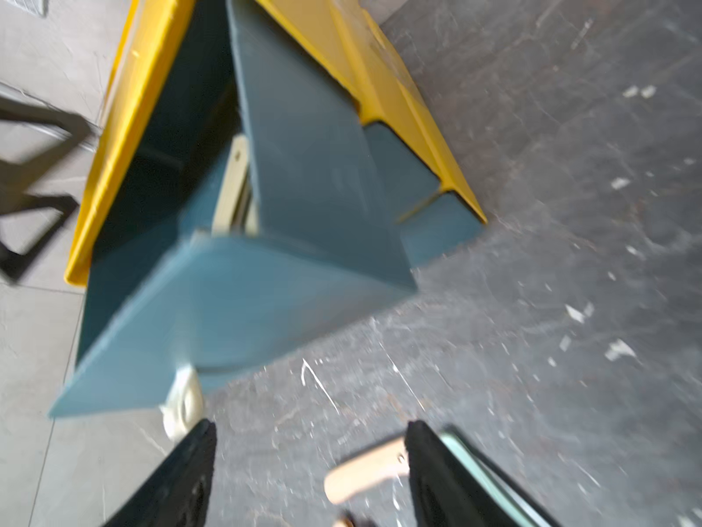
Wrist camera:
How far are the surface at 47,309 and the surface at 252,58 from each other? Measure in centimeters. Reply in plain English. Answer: A string stretched from the surface at 47,309 to the surface at 252,58 would measure 63.8 cm.
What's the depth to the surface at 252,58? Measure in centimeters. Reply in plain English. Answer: The distance between the lens and the surface at 252,58 is 7.5 cm.
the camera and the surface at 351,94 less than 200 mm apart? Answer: Yep
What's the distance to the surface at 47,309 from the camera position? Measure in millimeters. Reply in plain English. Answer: The distance between the lens and the surface at 47,309 is 449 mm.
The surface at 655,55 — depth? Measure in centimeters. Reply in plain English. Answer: From where the picture was taken, the surface at 655,55 is about 19.9 cm away.
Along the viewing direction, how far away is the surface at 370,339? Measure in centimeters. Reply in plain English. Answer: Seen from the camera, the surface at 370,339 lies at a depth of 28.1 cm.
